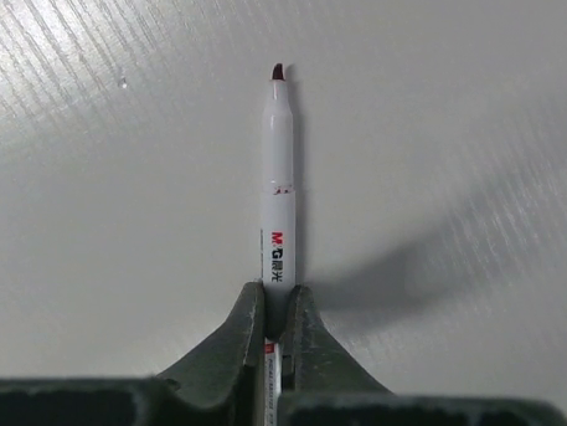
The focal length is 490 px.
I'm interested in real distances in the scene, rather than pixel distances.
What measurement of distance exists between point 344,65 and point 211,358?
0.262 ft

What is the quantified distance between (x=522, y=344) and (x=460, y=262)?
35 mm

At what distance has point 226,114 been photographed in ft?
0.44

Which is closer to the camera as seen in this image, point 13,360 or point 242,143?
point 242,143

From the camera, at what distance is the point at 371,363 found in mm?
152

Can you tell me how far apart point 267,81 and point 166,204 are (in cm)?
4.6

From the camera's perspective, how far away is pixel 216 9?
0.412 feet

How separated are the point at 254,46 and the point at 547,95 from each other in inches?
3.00

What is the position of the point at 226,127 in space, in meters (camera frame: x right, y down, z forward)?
(-0.015, -0.023, 0.134)

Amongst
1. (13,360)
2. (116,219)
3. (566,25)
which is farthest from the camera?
(13,360)

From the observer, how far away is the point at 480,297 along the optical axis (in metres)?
0.14

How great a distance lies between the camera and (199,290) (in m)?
0.15

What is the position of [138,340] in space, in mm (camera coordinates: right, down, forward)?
(-48, 42, 159)

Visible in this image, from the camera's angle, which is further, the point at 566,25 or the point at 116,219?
the point at 116,219

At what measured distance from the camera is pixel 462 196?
133 mm

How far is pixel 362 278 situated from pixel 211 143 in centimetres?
5.9

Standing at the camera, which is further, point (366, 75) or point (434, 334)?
point (434, 334)

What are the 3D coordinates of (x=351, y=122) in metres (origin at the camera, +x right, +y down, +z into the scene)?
(0.018, -0.024, 0.130)

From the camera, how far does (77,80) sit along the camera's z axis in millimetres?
135

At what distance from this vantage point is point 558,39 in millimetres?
119

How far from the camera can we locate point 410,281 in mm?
143

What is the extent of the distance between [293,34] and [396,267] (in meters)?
0.07

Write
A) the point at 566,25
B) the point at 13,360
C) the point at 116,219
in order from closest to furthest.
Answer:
the point at 566,25, the point at 116,219, the point at 13,360
